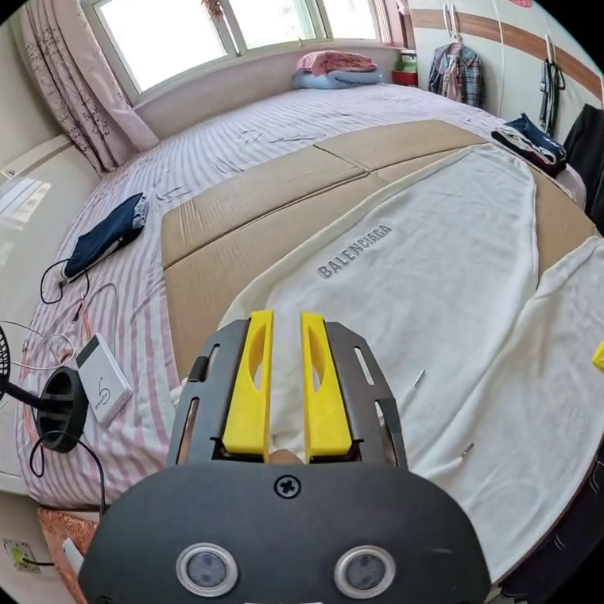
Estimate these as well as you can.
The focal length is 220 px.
(1) distance camera the spot at (129, 257)
In m, please.
Solution: approx. 0.574m
(2) Please tell me whether the spot at (167, 241) or the spot at (112, 358) is farther from the camera.
Solution: the spot at (167, 241)
(3) Please tell me the depth of the spot at (454, 152) as seen from the camera. In m, please.
Solution: approx. 0.586m
(4) Of the spot at (149, 203) and the spot at (278, 303), which sits deeper in the scene?
Solution: the spot at (149, 203)
